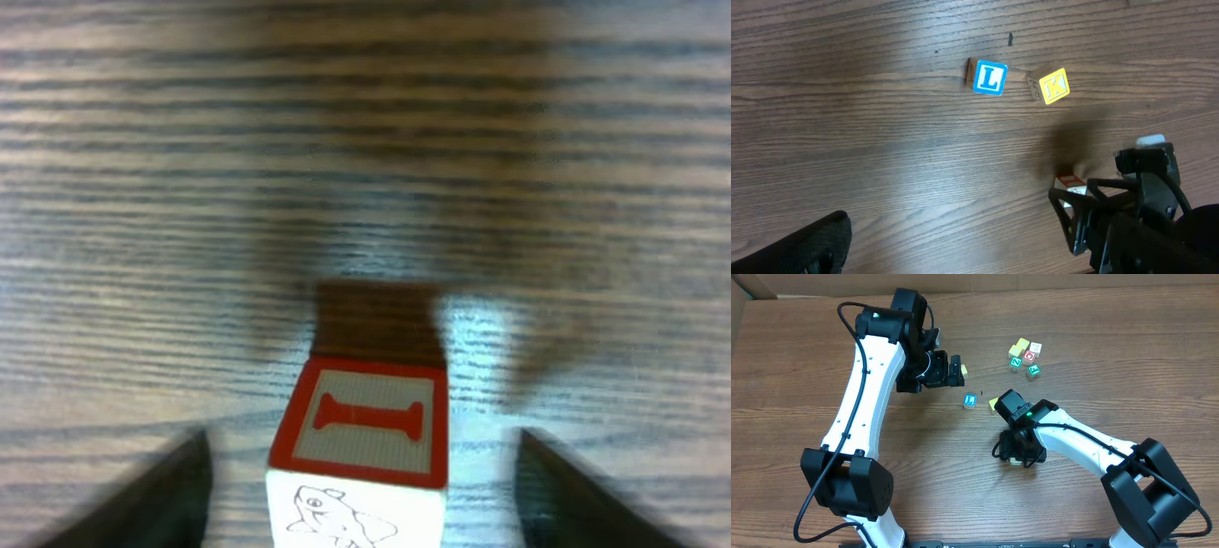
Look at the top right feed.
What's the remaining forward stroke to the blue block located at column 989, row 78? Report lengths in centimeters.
16.5 centimeters.
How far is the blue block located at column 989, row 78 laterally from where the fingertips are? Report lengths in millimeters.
13 millimeters to the right.
